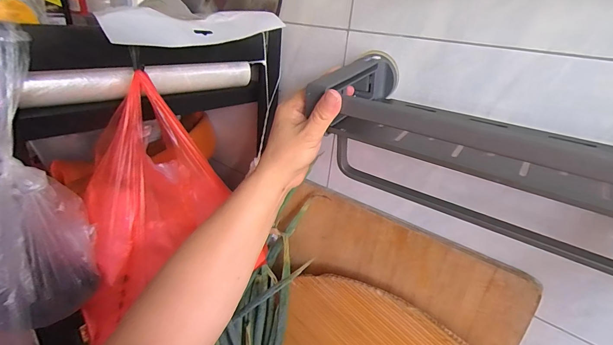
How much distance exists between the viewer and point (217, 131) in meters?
0.664

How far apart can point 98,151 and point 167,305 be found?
19.9cm

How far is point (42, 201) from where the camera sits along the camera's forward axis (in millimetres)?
316

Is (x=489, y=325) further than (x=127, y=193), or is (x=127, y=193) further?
(x=489, y=325)

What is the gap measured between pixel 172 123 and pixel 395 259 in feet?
1.182

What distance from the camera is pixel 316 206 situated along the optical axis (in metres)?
0.554

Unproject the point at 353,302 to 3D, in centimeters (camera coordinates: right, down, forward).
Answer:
(7.4, 20.2, 51.0)

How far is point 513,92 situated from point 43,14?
0.546m

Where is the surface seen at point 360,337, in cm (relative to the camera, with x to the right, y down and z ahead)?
(8.6, 26.3, 52.1)

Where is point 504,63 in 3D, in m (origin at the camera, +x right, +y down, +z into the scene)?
(0.215, -0.119, 0.357)

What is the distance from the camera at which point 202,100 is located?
0.456 m

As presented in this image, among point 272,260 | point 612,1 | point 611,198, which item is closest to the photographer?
point 611,198

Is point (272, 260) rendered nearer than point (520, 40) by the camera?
No

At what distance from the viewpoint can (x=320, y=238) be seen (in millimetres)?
572

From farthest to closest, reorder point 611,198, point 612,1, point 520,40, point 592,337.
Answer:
point 592,337 > point 520,40 > point 612,1 > point 611,198

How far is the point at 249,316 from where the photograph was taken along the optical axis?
62.9 cm

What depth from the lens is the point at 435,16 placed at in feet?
1.265

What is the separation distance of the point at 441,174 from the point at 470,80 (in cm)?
12.3

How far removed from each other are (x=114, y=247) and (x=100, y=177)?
8.0 cm

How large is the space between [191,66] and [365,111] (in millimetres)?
251

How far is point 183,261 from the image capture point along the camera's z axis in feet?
0.991

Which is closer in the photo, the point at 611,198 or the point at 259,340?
the point at 611,198

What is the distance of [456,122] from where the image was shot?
349 mm
